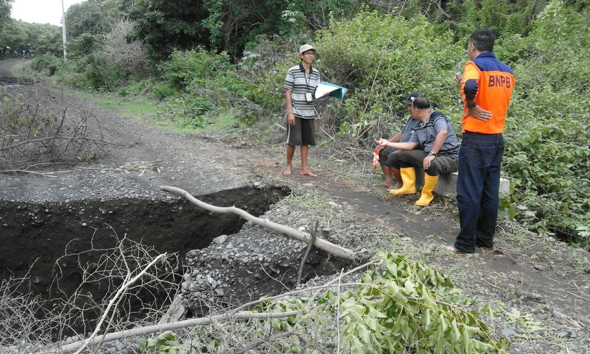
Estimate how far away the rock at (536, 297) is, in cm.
305.5
